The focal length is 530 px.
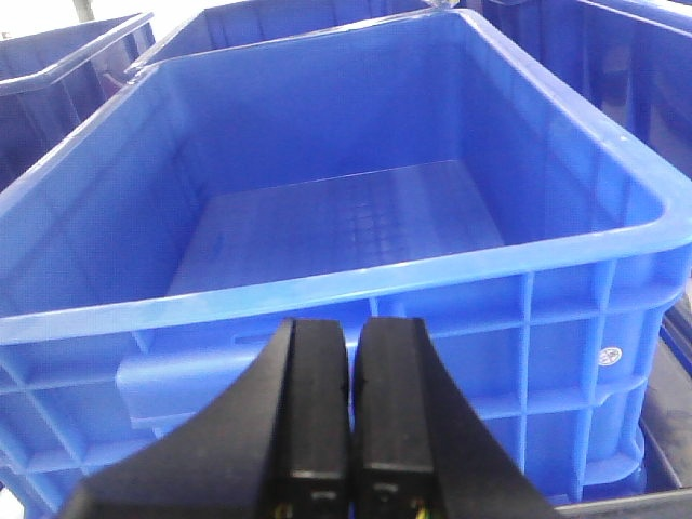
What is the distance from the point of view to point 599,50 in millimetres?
529

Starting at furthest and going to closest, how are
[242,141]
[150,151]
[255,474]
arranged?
[242,141] → [150,151] → [255,474]

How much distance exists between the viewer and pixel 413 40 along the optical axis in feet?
1.73

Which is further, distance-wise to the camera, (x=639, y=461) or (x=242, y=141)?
(x=242, y=141)

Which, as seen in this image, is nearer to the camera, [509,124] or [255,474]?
[255,474]

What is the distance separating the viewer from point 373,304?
18.4 centimetres

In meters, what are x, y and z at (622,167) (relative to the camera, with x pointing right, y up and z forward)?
(0.119, 0.028, 0.222)

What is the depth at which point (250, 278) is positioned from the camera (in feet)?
1.54

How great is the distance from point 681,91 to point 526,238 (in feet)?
0.59

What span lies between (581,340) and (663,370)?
0.15 m

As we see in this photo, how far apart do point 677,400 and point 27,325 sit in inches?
12.62

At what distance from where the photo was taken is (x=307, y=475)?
7.7cm

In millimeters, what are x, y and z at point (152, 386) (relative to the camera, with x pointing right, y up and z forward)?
(-65, -55, 194)

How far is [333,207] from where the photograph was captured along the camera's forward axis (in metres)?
0.55

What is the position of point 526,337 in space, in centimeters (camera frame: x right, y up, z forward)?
(7.1, -3.8, 19.9)

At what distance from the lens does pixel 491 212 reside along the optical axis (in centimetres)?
47.1

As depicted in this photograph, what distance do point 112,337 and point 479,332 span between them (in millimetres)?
135

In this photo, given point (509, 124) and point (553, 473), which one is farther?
point (509, 124)

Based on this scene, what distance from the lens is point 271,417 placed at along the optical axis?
80 mm

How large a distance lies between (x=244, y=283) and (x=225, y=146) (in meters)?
0.19

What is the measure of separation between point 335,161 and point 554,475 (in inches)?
16.10

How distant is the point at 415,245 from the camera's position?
464mm

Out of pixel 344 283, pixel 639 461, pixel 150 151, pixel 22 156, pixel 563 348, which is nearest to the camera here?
pixel 344 283
